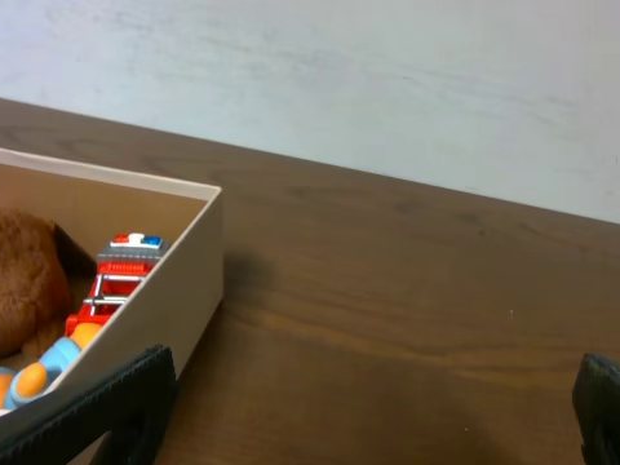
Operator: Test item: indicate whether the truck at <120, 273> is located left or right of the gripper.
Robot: Left.
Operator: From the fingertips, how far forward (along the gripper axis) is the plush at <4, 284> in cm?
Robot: 13.1 centimetres.
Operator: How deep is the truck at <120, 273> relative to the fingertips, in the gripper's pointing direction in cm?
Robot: 14.6 centimetres.
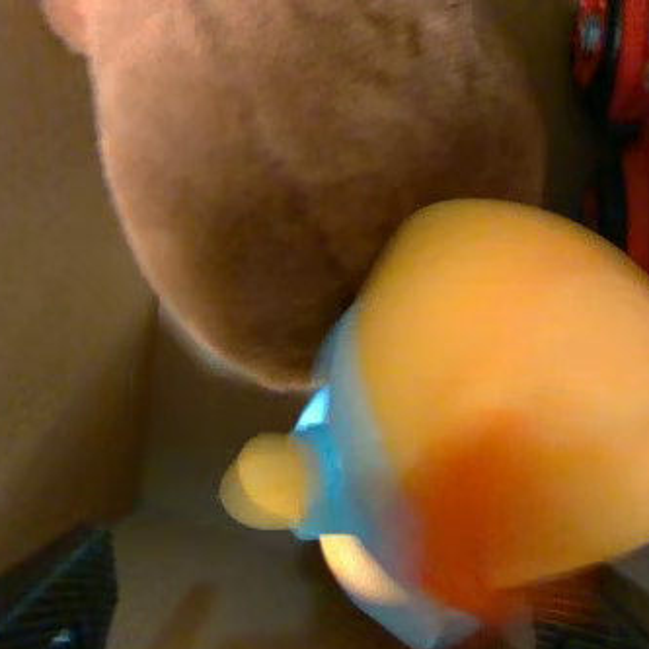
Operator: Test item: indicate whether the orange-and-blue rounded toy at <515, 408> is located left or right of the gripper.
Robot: Right.
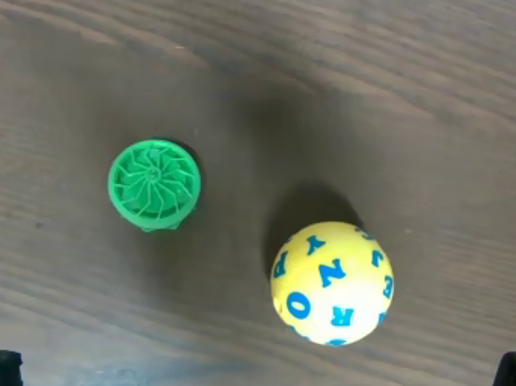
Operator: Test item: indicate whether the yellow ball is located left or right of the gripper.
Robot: Right.
